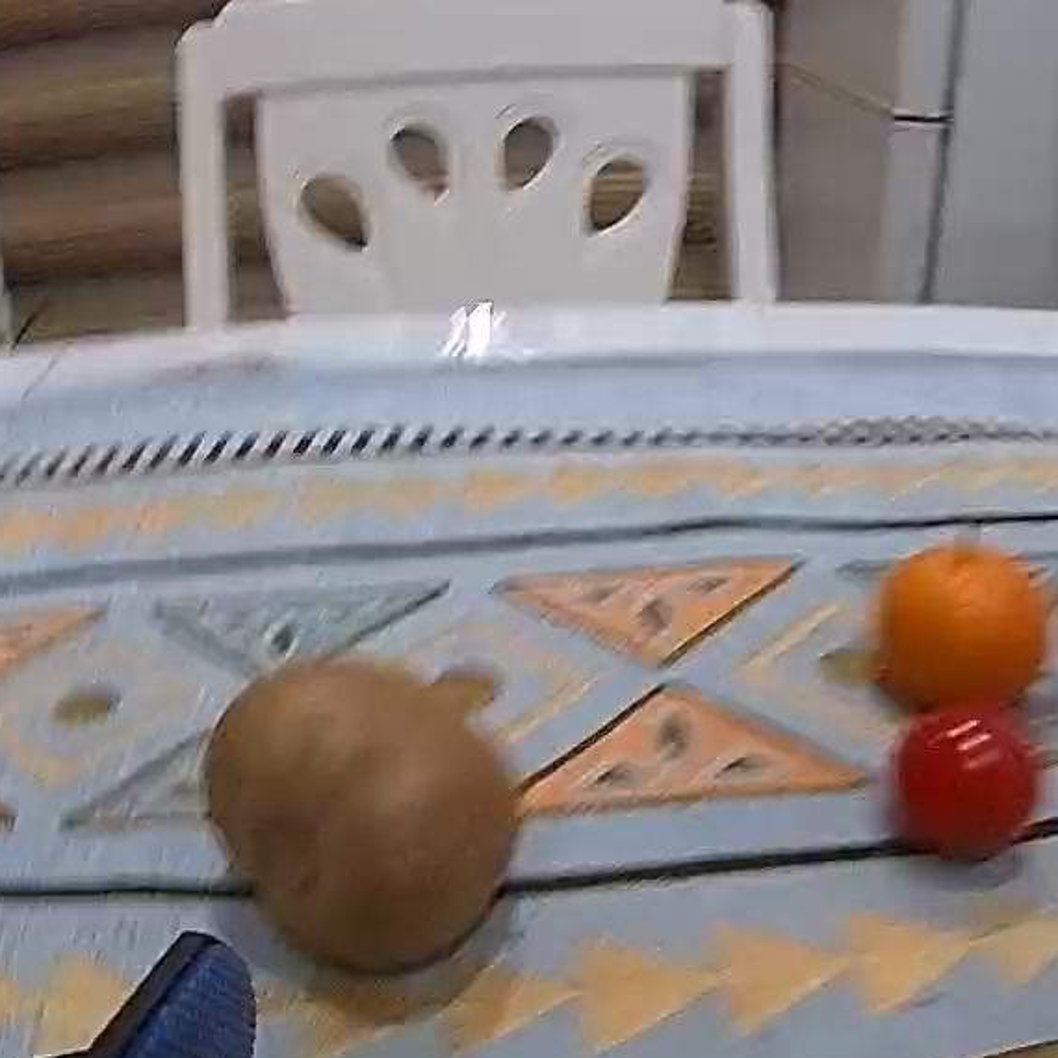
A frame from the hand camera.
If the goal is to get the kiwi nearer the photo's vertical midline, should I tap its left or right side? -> left
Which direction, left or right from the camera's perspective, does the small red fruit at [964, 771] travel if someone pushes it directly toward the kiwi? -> left
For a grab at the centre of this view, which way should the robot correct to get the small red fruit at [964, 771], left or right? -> right
